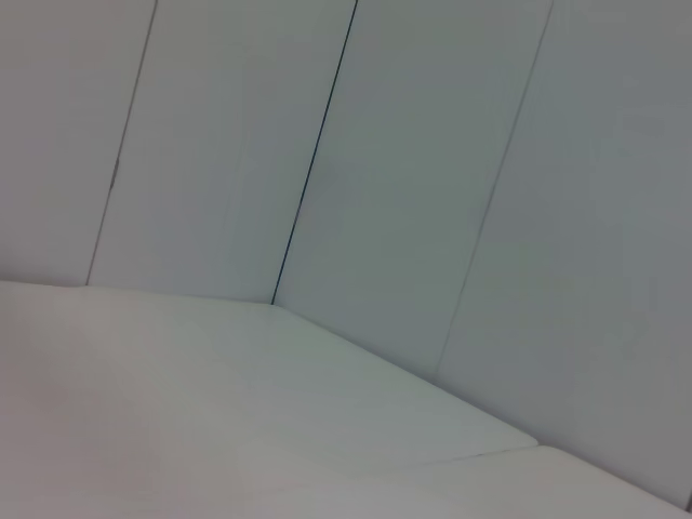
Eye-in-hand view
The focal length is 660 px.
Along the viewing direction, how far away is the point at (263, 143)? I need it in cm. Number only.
116.4
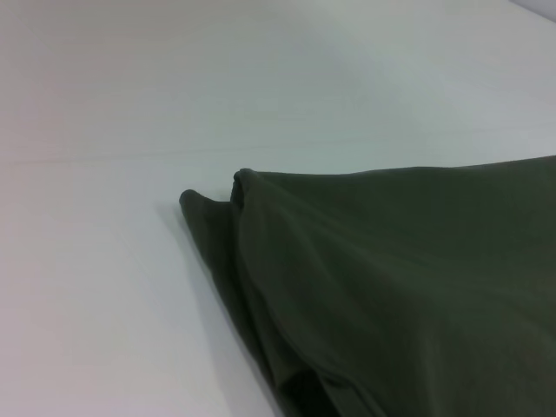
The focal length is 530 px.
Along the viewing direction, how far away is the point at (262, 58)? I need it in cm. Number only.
57.8
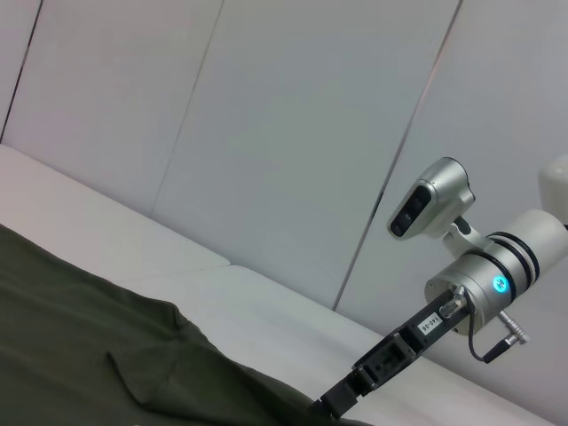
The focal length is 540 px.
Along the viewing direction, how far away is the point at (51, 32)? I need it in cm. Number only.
107.7
